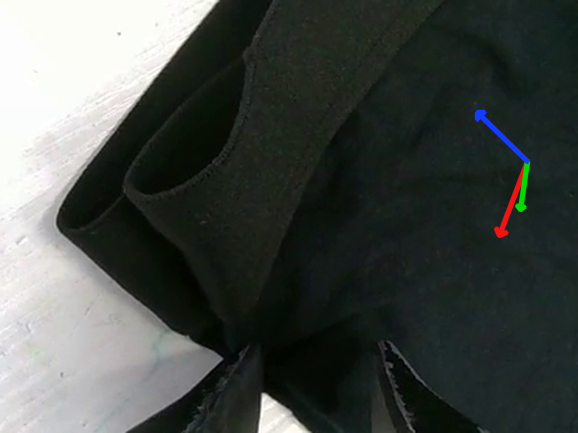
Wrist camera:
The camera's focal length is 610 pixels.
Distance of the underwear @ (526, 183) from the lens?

roughly 17.3 centimeters

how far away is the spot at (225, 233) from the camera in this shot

roughly 13.1 centimeters

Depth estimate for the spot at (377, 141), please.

roughly 14.8 centimeters

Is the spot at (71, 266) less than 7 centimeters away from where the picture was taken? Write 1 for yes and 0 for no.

0

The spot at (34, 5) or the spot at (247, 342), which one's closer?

the spot at (34, 5)

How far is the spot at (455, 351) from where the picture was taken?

roughly 17.7 centimeters

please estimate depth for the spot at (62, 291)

roughly 12.8 centimeters

